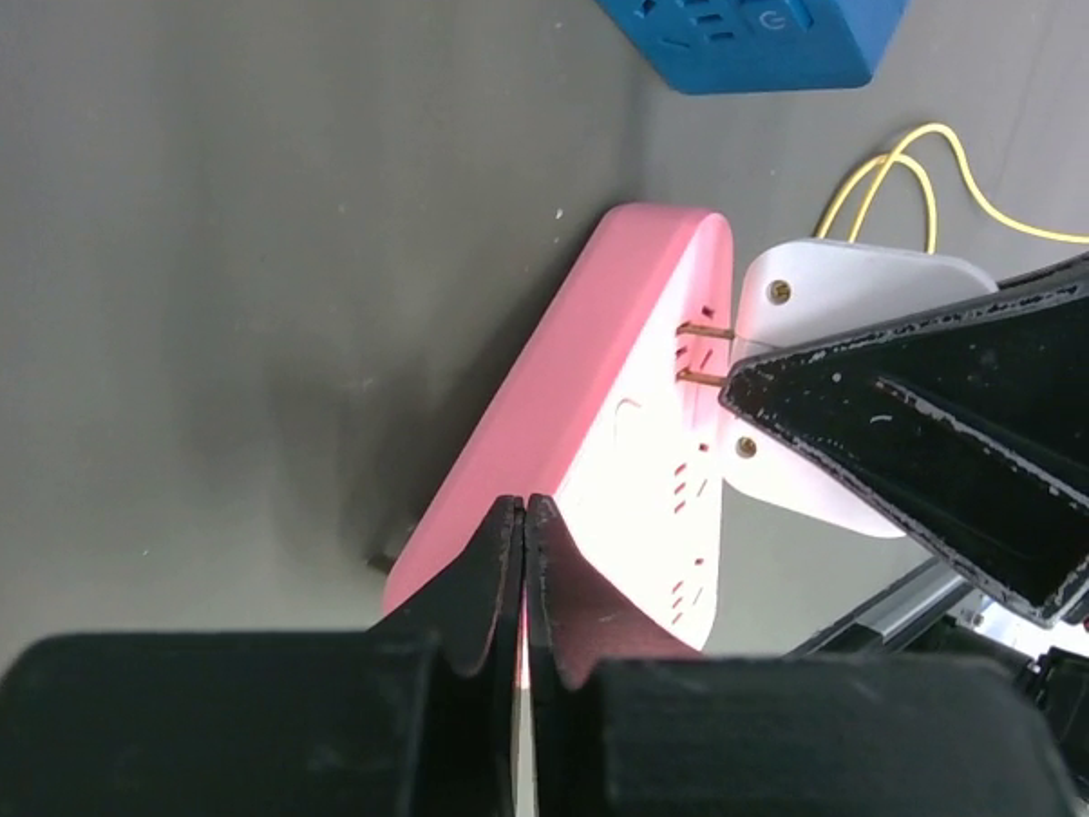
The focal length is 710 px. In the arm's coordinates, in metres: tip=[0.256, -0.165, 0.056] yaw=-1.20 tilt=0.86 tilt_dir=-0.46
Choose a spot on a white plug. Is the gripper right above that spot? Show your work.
White plug: at (847, 295)
Going straight down, the gripper lands at: (464, 481)
Gap right in the picture ~ 0.070 m
Gap up in the picture ~ 0.042 m
Picture right, in the arm's axes = (cos(yaw), sin(yaw)) = (cos(-1.20), sin(-1.20)) = (0.362, -0.932)
Picture up, in the arm's axes = (-sin(yaw), cos(yaw)) = (0.932, 0.362)
Move = gap right * picture right + gap up * picture up = 0.070 * (0.362, -0.932) + 0.042 * (0.932, 0.362) = (0.064, -0.050) m
Goal = tip + move = (0.256, -0.165) + (0.064, -0.050) = (0.320, -0.215) m
Length of the move = sqrt(0.064**2 + (-0.050)**2) = 0.081 m
Lined up (within 0.02 m)? 0.081 >= 0.02, so no
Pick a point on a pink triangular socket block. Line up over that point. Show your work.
Pink triangular socket block: at (628, 440)
Going straight down, the gripper lands at: (464, 481)
Gap right in the picture ~ 0.035 m
Gap up in the picture ~ 0.007 m
Picture right, in the arm's axes = (cos(yaw), sin(yaw)) = (cos(-1.20), sin(-1.20)) = (0.362, -0.932)
Picture up, in the arm's axes = (-sin(yaw), cos(yaw)) = (0.932, 0.362)
Move = gap right * picture right + gap up * picture up = 0.035 * (0.362, -0.932) + 0.007 * (0.932, 0.362) = (0.019, -0.030) m
Goal = tip + move = (0.256, -0.165) + (0.019, -0.030) = (0.275, -0.195) m
Length of the move = sqrt(0.019**2 + (-0.030)**2) = 0.036 m
Lined up to begin with (within 0.02 m)? 0.036 >= 0.02, so no
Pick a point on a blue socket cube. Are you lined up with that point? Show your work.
Blue socket cube: at (749, 26)
Going straight down, the gripper lands at: (464, 481)
Gap right in the picture ~ 0.068 m
Gap up in the picture ~ 0.099 m
Picture right, in the arm's axes = (cos(yaw), sin(yaw)) = (cos(-1.20), sin(-1.20)) = (0.362, -0.932)
Picture up, in the arm's axes = (-sin(yaw), cos(yaw)) = (0.932, 0.362)
Move = gap right * picture right + gap up * picture up = 0.068 * (0.362, -0.932) + 0.099 * (0.932, 0.362) = (0.117, -0.028) m
Goal = tip + move = (0.256, -0.165) + (0.117, -0.028) = (0.373, -0.193) m
Length of the move = sqrt(0.117**2 + (-0.028)**2) = 0.120 m
Lined up (within 0.02 m)? 0.120 >= 0.02, so no
